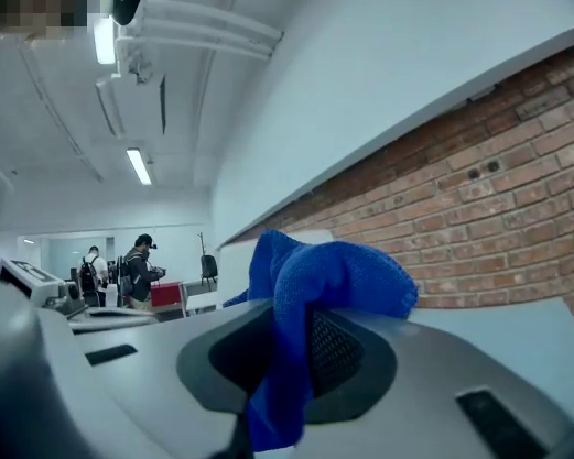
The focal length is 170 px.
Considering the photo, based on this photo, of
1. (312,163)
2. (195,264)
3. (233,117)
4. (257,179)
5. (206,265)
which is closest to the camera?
(312,163)

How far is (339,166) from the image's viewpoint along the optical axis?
71.5cm

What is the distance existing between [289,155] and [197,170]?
3.241 m

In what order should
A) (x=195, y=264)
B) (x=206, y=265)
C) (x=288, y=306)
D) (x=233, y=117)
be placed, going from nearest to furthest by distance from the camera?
(x=288, y=306), (x=233, y=117), (x=206, y=265), (x=195, y=264)

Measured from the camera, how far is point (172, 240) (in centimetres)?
359.9

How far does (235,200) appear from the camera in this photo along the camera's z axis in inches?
80.90

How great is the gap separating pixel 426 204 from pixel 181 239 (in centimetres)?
446.6

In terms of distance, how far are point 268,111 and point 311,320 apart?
148.6cm

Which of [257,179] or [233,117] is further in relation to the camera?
[233,117]

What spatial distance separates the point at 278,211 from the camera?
1.419 metres

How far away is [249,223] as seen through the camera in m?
1.683

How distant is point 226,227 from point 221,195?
589 mm

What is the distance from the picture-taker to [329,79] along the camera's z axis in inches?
24.52

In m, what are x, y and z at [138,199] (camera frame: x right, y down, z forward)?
(-3.719, -0.694, 3.328)

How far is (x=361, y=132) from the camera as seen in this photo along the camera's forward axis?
0.550 meters

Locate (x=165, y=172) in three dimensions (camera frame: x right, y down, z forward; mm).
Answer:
(-2773, -1274, 3198)

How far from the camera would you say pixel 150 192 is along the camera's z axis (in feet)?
11.488

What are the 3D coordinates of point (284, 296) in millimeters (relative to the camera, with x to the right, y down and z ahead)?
(-1, 38, 92)

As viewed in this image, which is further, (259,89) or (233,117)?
(233,117)

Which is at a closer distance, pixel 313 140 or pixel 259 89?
pixel 313 140

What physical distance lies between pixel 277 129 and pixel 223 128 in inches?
71.68

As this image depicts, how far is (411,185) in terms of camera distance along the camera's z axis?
0.537 meters

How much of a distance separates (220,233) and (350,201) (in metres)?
2.838
